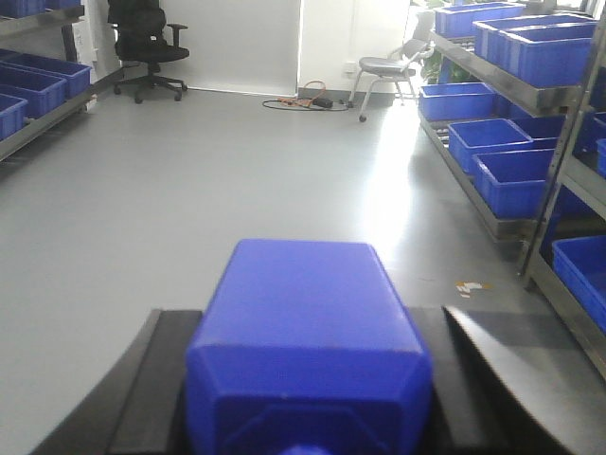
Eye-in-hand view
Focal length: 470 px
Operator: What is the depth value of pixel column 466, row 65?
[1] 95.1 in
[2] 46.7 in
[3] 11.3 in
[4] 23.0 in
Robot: 1
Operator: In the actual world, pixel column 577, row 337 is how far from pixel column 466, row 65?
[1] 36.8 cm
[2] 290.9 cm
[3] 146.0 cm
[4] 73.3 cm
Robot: 3
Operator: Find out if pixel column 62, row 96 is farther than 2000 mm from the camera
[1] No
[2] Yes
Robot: 2
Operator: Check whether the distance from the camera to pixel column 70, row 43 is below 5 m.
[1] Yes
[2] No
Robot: 1
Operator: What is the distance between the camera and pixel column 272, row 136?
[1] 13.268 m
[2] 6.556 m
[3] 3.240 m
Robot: 3
